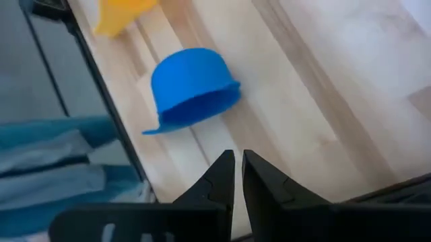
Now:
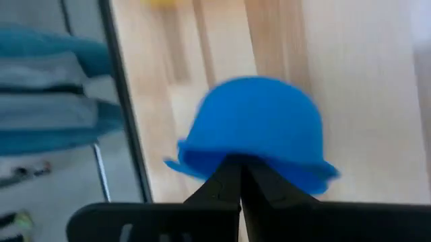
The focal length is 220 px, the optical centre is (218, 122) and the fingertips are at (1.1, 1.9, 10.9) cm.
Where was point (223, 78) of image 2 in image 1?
[164, 57]
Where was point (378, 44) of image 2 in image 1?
out of view
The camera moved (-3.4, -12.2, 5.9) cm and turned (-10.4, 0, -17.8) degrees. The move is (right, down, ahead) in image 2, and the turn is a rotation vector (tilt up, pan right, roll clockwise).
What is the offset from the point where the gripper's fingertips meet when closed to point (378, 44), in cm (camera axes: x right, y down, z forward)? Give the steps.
Same point in image 1: out of view, so can't triangulate
Depth by eye ≈ 12.9 cm
Right of the camera = (x - centre x) · depth / focal length = (378 - 218) · 12.9 / 220 = 9.4 cm
Down from the camera = (y - centre y) · depth / focal length = (44 - 122) · 12.9 / 220 = -4.6 cm
Offset = (right, down, depth) - fingertips = (9.4, -4.6, 12.9) - (1.1, 1.9, 10.9) = (8.3, -6.5, 2.0) cm
Between the fingers? no
